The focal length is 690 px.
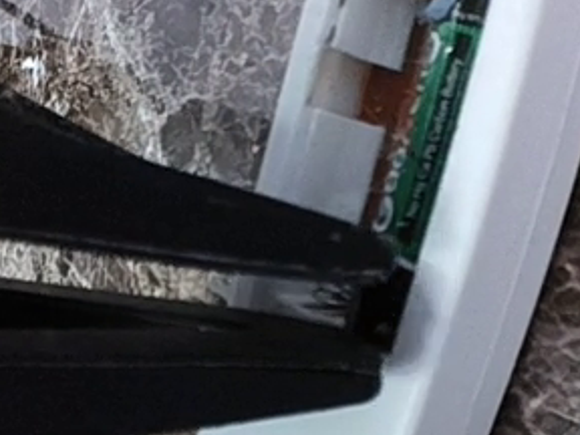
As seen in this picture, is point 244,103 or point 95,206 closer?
point 95,206

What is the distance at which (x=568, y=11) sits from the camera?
67mm

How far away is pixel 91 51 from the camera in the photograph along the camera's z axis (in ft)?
0.652

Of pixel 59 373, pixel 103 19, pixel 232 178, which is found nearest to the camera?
pixel 59 373

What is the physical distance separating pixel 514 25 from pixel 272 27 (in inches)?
2.85

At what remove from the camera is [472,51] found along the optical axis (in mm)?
72

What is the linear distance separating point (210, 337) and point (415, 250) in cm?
2.4

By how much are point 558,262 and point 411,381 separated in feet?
0.083

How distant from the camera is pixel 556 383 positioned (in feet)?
0.255

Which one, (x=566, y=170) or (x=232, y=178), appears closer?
(x=566, y=170)

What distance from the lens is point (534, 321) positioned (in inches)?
3.21

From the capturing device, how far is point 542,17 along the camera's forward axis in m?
0.065

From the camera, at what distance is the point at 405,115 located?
88mm

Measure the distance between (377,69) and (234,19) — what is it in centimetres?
6.1

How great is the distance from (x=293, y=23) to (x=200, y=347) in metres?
0.081

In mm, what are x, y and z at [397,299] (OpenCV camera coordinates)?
(12, 9, 74)

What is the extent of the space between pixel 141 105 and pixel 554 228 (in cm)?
11.7

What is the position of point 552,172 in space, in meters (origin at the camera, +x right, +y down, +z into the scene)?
(0.029, -0.006, 0.072)

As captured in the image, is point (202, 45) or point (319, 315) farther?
point (202, 45)

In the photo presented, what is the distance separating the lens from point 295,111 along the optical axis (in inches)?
3.45

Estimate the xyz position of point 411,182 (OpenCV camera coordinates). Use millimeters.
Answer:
(13, -4, 76)

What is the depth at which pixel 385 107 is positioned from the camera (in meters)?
0.091

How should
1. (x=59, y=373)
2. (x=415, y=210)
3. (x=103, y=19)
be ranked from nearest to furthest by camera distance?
(x=59, y=373)
(x=415, y=210)
(x=103, y=19)
